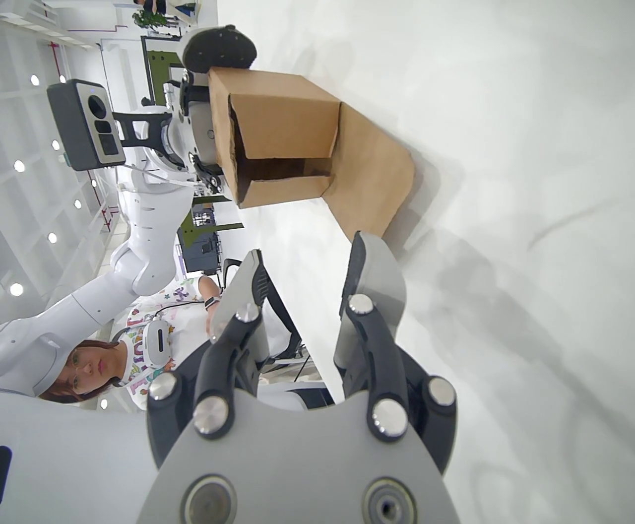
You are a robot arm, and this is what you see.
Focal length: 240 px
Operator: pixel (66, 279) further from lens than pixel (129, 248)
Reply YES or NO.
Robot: YES
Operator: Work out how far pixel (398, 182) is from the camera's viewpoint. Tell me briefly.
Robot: Along the camera's viewing axis, pixel (398, 182) is 130 mm out.
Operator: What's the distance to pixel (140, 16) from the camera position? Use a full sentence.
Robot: From where the picture was taken, pixel (140, 16) is about 2956 mm away.
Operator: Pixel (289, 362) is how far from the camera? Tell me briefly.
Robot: Judging by eye, pixel (289, 362) is 927 mm from the camera.
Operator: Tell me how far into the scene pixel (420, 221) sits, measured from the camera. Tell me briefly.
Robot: The distance from the camera to pixel (420, 221) is 127 mm.
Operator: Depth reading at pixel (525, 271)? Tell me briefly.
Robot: Pixel (525, 271) has a depth from the camera of 85 mm.
